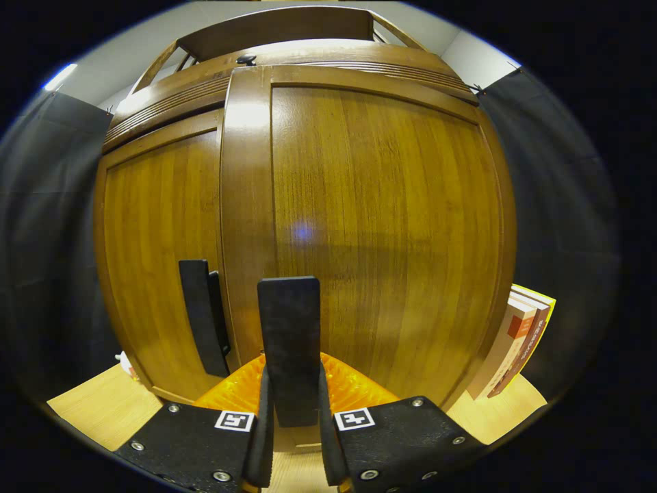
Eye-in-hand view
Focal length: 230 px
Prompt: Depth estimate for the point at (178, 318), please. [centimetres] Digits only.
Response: 21.2

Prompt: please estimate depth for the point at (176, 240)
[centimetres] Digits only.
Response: 20.2

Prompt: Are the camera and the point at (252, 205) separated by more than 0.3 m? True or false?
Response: false

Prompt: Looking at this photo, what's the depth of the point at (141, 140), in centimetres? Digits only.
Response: 18.1

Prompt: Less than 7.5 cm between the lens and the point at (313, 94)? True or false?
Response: false

